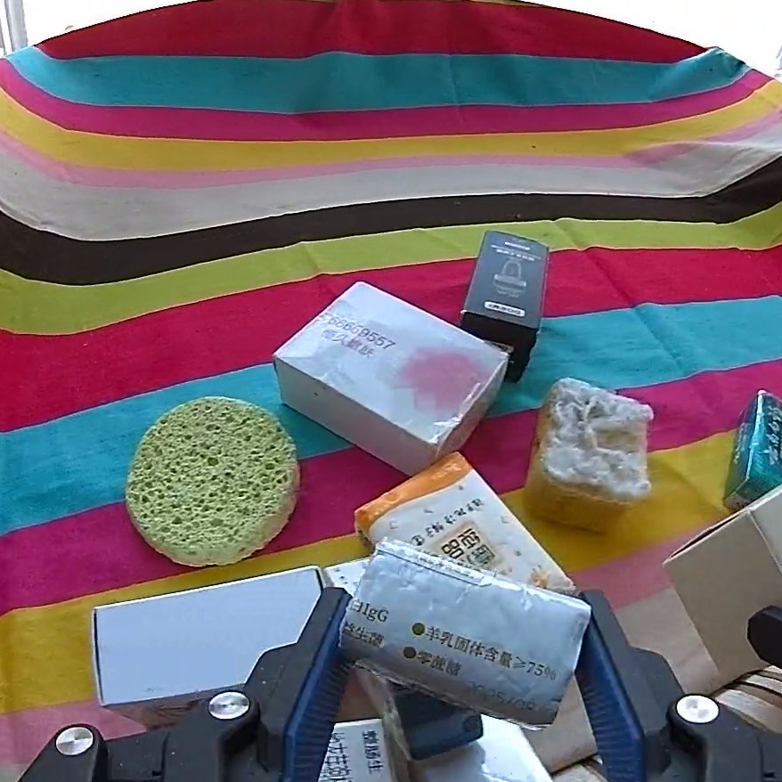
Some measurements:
Query: For a time-of-flight sensor at the lens, would the round green sponge or the small silver-wrapped packet at pixel (492, 644) return its echo later? Answer the small silver-wrapped packet at pixel (492, 644) or the round green sponge.
Result: The round green sponge
Query: Spin the picture a full turn in its own plane. Which side of the round green sponge is the small silver-wrapped packet at pixel (492, 644) on then, left or right?
Result: Right
Query: Seen through the back of a slide of this image, which side holds the round green sponge, left or right?
Result: Right
Query: If the camera had to dodge the rainbow-striped cloth at pixel (91, 234), which way should it dodge, left or right?
Result: Right
Query: Towing the round green sponge and the small silver-wrapped packet at pixel (492, 644) away from the lens together, is the small silver-wrapped packet at pixel (492, 644) the trailing one?
Result: Yes
Query: Discarding the one that sits higher in the picture, which of the round green sponge or the small silver-wrapped packet at pixel (492, 644) is kept?
Result: The small silver-wrapped packet
